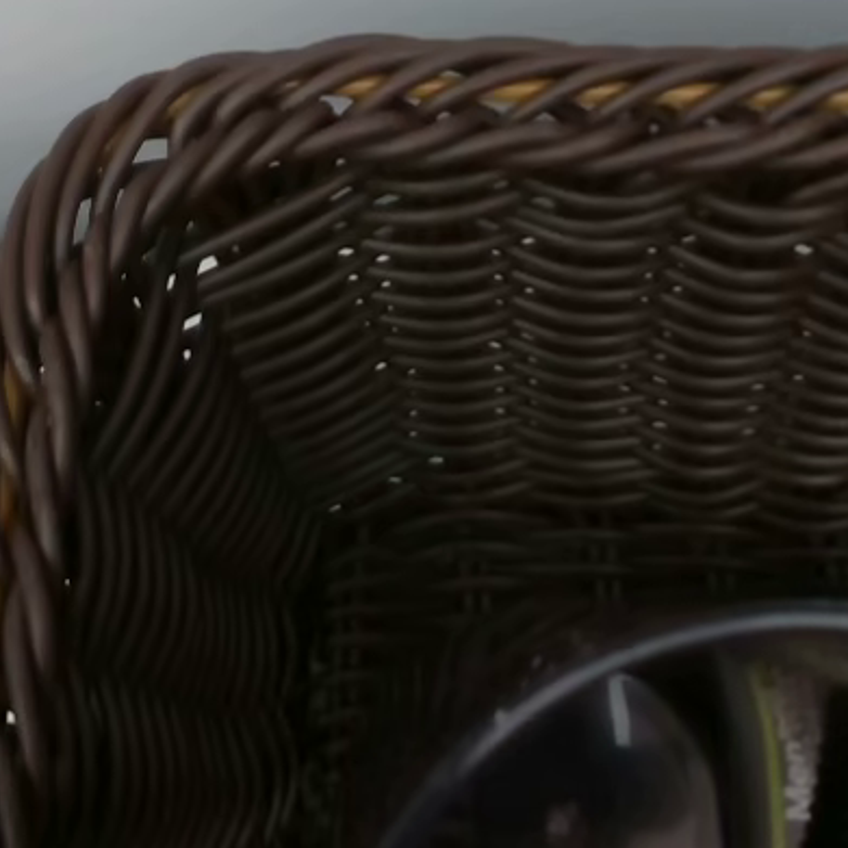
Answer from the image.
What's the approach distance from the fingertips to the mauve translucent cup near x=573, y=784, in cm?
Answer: 5.4
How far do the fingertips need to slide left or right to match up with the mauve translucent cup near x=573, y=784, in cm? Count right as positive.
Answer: 2.7
